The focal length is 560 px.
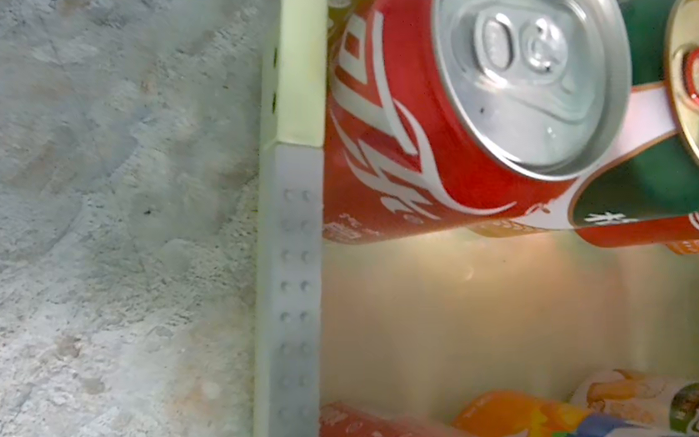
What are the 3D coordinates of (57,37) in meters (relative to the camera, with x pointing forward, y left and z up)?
(0.191, 0.088, 0.052)

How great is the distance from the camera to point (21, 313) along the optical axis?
0.18 metres

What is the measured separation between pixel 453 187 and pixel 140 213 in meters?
0.12

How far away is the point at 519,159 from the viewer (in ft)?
0.37

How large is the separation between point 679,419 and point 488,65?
159 mm

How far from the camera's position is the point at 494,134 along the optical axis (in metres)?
0.11

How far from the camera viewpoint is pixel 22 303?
0.595 ft

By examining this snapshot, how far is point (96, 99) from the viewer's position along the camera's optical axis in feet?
0.64

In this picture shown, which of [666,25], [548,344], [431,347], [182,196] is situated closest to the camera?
[666,25]

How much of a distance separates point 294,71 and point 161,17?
0.314 ft

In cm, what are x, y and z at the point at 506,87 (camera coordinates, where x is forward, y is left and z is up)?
(11.3, -3.3, 2.5)

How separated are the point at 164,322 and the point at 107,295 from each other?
1.9 centimetres

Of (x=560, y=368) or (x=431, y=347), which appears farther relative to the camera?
(x=560, y=368)

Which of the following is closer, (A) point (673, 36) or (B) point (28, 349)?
(A) point (673, 36)

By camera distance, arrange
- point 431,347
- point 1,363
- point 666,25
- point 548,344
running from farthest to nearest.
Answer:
point 548,344
point 431,347
point 1,363
point 666,25

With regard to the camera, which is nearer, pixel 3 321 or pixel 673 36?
pixel 673 36

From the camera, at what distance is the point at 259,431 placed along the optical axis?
5.09 inches

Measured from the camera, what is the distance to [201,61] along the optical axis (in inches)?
8.15

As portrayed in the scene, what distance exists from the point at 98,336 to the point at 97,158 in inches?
2.05

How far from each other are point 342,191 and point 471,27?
2.31 inches

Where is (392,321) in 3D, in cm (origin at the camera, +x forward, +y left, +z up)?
(22.1, -1.9, -3.9)

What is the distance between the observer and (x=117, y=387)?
0.617 ft

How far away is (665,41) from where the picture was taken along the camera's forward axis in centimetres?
13.2
